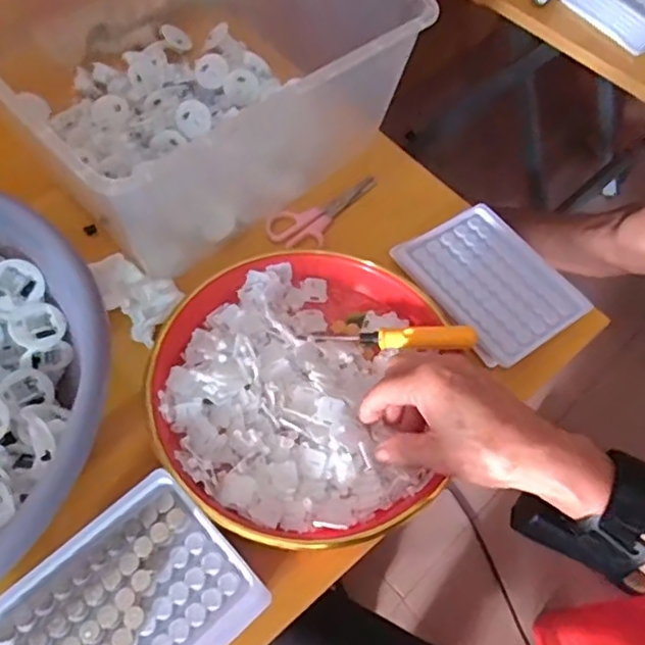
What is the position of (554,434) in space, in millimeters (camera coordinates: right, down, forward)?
(128, 62, 342)

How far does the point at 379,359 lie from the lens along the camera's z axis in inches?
18.16

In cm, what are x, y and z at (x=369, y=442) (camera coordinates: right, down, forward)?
(3.2, 8.1, 41.7)

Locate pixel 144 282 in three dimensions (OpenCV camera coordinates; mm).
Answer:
(-139, -31, 483)

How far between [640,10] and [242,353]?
0.564m

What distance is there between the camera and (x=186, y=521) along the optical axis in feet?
1.221

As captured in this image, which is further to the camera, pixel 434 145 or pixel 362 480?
pixel 434 145

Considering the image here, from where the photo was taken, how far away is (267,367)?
1.457 ft

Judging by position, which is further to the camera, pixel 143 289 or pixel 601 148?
pixel 601 148

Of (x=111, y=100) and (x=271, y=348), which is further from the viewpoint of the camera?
(x=111, y=100)

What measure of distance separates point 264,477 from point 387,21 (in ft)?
1.229

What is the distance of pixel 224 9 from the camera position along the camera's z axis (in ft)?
2.118

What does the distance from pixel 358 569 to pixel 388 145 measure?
57.4 cm

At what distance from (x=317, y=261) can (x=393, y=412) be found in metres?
0.139

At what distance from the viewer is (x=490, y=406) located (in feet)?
1.155

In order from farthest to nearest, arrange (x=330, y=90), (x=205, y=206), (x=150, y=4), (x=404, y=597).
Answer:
(x=404, y=597) > (x=150, y=4) > (x=330, y=90) > (x=205, y=206)

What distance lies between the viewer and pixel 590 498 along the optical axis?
12.59 inches

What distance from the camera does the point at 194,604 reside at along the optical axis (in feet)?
1.150

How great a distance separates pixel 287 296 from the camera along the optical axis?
19.28 inches

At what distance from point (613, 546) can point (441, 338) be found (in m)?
0.174

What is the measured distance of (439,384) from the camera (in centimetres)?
35.9

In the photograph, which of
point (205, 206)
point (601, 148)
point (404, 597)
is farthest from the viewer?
point (601, 148)

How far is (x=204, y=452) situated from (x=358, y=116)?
13.62 inches
